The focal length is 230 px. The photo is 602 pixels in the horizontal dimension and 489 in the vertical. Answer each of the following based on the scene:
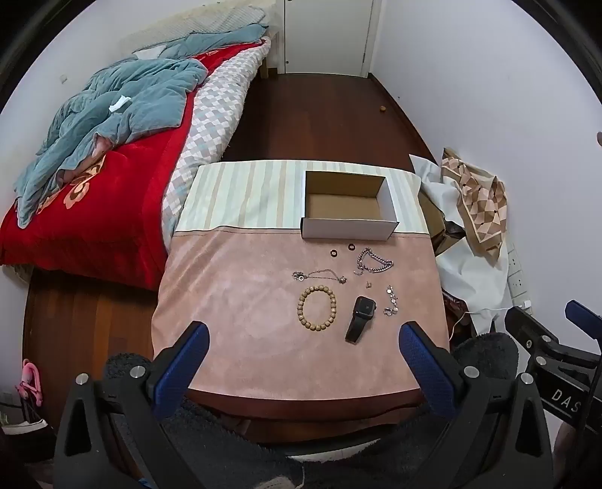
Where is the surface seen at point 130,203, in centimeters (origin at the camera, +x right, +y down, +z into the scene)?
(-40.8, -12.3, 42.6)

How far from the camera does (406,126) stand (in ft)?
4.608

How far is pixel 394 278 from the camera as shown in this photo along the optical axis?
42.9 centimetres

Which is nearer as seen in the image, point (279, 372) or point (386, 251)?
point (279, 372)

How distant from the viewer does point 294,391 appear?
0.336m

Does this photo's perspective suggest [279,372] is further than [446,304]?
No

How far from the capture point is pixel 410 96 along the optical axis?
1.247 m

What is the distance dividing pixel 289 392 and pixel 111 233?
557 mm

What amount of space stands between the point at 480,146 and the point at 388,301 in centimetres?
94.3

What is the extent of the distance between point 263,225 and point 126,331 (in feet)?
2.780

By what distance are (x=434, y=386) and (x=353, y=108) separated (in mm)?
1903

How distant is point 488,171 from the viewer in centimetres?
72.4

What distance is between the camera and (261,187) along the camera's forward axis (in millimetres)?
515

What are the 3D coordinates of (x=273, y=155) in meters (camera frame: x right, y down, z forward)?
(-0.166, -0.562, 1.208)

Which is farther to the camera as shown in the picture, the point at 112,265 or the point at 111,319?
the point at 111,319

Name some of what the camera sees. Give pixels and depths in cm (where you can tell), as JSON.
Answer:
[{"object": "small earring", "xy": [368, 285], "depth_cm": 41.6}, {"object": "silver charm bracelet", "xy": [391, 301]}, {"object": "wooden bead bracelet", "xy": [317, 309]}, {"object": "pink cloth", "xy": [240, 301], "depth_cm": 40.1}, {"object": "chunky silver chain", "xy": [373, 260]}, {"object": "thin necklace", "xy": [320, 275]}]

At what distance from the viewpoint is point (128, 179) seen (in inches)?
17.88

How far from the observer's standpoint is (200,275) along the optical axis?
41.7 cm
